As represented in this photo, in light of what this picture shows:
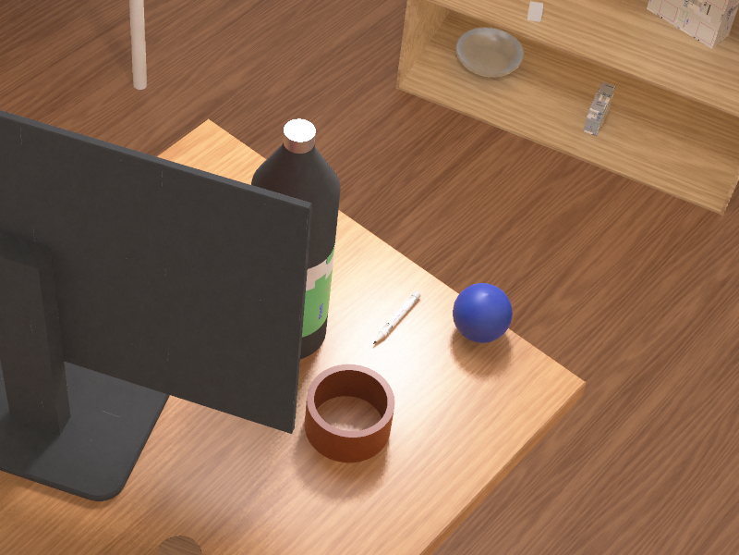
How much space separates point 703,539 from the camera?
8.643ft

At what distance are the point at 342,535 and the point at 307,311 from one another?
0.771 feet

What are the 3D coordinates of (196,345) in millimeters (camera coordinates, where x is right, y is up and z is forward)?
(-160, -63, 1429)

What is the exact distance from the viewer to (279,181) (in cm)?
148.2

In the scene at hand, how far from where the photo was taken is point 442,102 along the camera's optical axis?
3239 mm

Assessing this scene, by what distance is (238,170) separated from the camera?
6.044 feet

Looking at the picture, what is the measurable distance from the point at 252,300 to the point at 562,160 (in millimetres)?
1905

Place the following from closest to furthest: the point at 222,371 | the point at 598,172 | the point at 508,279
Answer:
the point at 222,371
the point at 508,279
the point at 598,172

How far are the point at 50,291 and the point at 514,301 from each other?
1611 mm

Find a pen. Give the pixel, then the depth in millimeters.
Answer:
[397, 315], 1714 millimeters

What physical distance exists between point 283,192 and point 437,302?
0.32 m

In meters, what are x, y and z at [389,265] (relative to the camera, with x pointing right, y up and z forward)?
(0.023, 0.014, 1.770)

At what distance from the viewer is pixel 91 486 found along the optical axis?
60.84 inches

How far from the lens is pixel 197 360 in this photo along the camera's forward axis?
144.7 centimetres

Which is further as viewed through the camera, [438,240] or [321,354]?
[438,240]

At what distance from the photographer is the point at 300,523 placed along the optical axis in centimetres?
155.0

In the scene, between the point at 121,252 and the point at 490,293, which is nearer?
the point at 121,252

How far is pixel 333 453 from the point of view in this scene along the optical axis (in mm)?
1590
